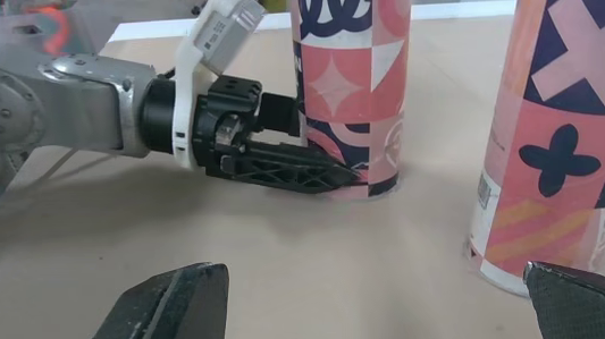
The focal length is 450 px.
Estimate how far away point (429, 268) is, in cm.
24.1
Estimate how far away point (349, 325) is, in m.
0.212
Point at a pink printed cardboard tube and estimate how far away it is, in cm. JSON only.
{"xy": [351, 6], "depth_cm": 22.3}
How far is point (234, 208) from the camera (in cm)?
29.5
